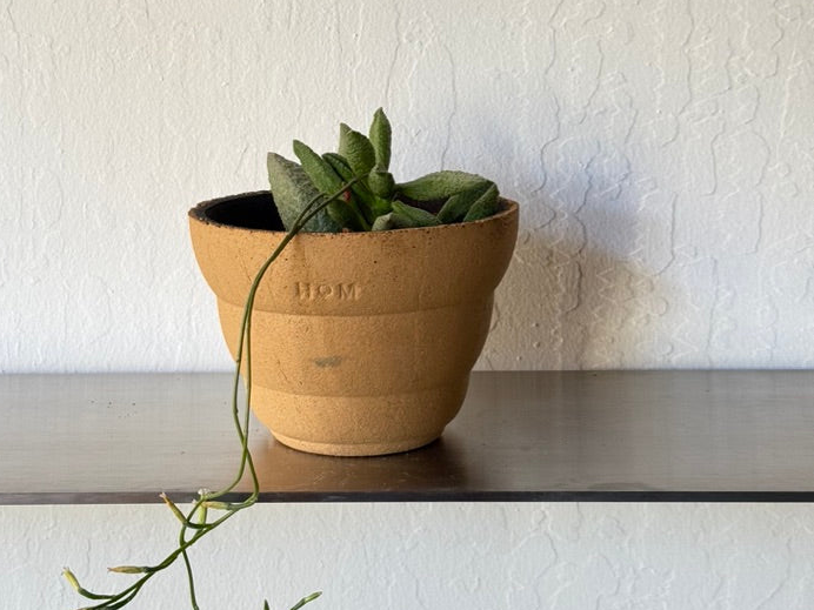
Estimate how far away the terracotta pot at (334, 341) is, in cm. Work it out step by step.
Endpoints: (188, 236), (518, 236)
Physical size ≈ 13.6 cm
Size in the image = 518 - 188 = 330 px
Focal length ≈ 1200 px
Distance = focal length · physical size / size in the image = 1200 · 13.6 / 330 = 49.5 cm
